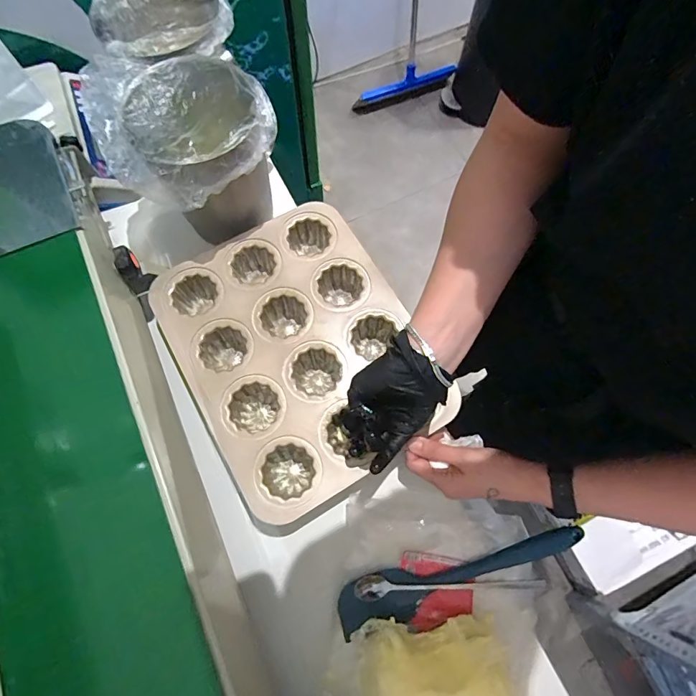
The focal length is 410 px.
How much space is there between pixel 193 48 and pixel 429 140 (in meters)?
1.251

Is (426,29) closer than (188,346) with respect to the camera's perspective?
No

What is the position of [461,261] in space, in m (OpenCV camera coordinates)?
(0.099, -0.075, 0.353)

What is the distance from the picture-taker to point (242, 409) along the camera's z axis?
0.485 metres

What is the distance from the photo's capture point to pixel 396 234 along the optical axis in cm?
142.2

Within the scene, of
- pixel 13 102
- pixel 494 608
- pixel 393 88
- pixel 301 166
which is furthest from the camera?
pixel 393 88

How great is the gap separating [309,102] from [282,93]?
0.325 ft

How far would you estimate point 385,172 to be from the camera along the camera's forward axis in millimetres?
1490

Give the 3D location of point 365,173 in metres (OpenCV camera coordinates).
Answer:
(0.064, -0.638, 1.488)

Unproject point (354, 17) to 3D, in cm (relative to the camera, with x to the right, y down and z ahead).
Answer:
(2.5, -137.9, 170.1)

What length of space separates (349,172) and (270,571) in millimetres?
1366

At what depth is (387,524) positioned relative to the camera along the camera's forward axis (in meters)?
0.439

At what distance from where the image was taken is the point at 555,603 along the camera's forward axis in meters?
1.095

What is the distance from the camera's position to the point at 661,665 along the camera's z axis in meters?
0.806

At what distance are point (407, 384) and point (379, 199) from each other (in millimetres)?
1240

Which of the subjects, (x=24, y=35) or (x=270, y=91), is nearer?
(x=24, y=35)

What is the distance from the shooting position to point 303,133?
0.950 m

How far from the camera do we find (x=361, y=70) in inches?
63.51

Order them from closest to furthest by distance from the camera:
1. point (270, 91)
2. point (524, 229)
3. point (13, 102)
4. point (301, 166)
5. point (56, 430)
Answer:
point (524, 229)
point (13, 102)
point (56, 430)
point (270, 91)
point (301, 166)

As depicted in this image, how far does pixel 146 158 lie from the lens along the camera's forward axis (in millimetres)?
398

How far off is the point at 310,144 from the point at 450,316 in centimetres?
82.2

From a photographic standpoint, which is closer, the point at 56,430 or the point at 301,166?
the point at 56,430

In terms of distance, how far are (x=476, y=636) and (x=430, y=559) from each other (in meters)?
0.078
